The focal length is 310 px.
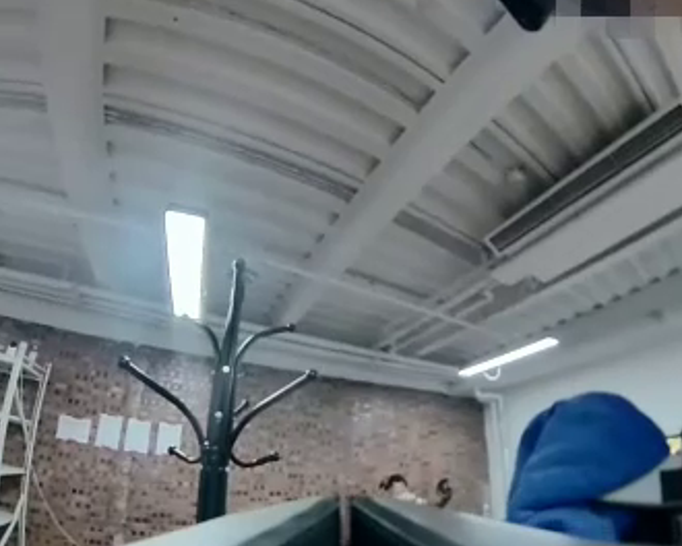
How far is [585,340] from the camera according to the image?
9.312 feet

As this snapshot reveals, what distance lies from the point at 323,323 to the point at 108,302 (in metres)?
2.071

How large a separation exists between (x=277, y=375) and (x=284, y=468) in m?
0.907

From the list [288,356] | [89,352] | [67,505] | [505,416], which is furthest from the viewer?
[505,416]

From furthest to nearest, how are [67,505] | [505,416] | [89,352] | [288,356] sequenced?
[505,416]
[288,356]
[89,352]
[67,505]

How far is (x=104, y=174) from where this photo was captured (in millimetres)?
1590

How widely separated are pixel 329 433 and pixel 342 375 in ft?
2.137

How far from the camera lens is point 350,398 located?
314.9 cm

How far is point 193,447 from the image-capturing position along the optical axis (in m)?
2.175

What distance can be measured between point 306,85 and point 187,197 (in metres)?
1.024

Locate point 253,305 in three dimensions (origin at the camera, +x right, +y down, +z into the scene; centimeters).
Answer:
(-87.2, 30.0, 302.0)

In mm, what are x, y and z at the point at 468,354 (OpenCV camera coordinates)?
(1677, 1019, 3819)

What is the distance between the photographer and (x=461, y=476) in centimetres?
325.9

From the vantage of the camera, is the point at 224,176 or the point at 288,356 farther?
the point at 288,356

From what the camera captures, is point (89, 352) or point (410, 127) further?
point (89, 352)

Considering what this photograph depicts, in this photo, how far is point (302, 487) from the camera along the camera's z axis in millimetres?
2397

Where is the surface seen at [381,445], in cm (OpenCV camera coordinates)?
(45.5, 184.7, 299.9)

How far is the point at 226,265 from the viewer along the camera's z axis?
2.480 meters

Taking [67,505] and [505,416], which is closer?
[67,505]

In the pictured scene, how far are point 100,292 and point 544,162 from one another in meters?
3.140

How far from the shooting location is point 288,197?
1.926 meters

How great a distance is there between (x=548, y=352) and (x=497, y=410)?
1149 millimetres

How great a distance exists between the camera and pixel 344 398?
3113 mm
